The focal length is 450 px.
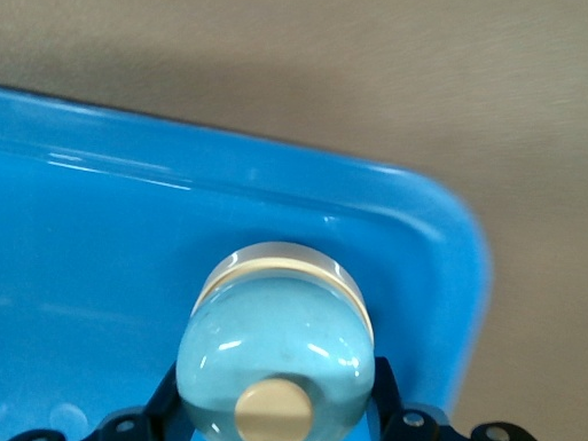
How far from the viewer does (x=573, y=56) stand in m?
0.138

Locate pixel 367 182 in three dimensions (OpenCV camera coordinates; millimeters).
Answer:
(21, -11, 124)

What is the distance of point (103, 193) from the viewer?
0.157 meters

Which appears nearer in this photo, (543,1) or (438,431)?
(438,431)

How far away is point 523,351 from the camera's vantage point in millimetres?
169

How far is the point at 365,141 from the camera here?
0.149 m

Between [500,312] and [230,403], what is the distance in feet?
0.345

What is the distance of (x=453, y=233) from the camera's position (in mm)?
126

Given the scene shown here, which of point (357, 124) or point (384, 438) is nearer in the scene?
point (384, 438)

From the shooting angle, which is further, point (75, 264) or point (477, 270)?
point (75, 264)

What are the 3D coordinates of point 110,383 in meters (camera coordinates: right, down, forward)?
(-0.073, 0.065, 0.179)

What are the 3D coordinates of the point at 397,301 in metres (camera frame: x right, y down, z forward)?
(0.037, 0.029, 0.157)

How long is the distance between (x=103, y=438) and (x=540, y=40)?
0.170m

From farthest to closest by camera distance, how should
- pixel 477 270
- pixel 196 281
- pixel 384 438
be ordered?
pixel 196 281 > pixel 477 270 > pixel 384 438

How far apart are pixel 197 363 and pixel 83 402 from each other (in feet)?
0.297

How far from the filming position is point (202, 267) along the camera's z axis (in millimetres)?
163

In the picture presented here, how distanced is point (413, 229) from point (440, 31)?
0.064 m

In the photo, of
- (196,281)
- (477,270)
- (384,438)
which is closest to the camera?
(384,438)

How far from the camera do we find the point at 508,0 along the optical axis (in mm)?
135

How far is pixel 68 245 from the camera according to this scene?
163 mm

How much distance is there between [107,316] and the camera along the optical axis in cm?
17.1

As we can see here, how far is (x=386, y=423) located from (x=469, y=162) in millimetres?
88

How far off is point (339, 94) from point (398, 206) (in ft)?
0.148
